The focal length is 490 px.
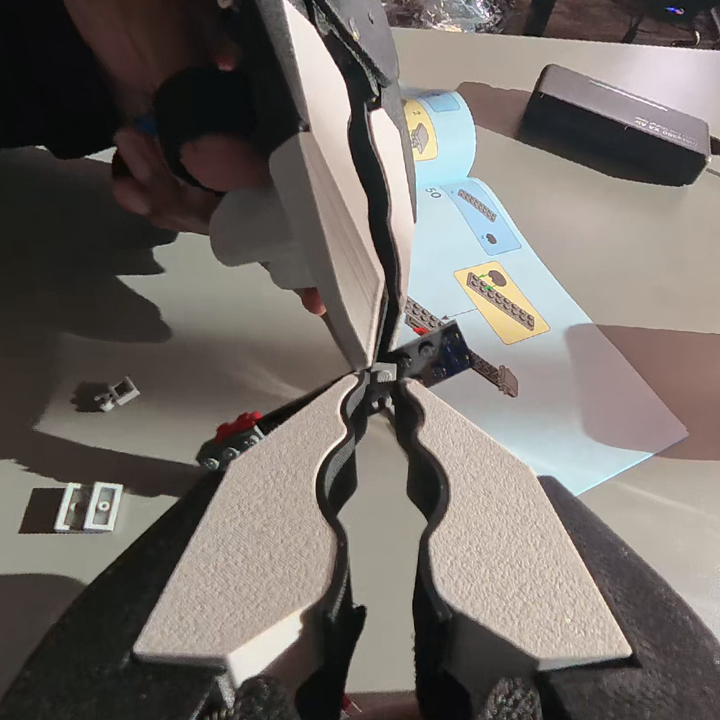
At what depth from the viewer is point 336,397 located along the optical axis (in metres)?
0.119

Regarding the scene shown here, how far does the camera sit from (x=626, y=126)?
347 mm

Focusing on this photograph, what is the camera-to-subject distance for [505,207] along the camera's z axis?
0.308 meters

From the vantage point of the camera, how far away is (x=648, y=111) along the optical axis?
36.6cm

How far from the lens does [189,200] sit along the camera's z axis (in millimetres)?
203

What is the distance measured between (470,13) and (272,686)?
1002 millimetres

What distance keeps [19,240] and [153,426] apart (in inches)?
4.59

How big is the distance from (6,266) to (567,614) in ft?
0.828

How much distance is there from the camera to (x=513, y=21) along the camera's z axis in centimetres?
97.7

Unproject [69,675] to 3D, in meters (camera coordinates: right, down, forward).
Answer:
(-0.036, 0.040, 0.058)

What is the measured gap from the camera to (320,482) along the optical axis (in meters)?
0.092

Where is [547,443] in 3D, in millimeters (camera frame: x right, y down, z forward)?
(82, 39, 203)

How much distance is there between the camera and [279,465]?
0.096 m

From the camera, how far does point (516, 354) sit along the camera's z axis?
234 millimetres

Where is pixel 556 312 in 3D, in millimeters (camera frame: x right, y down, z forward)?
(104, -21, 256)
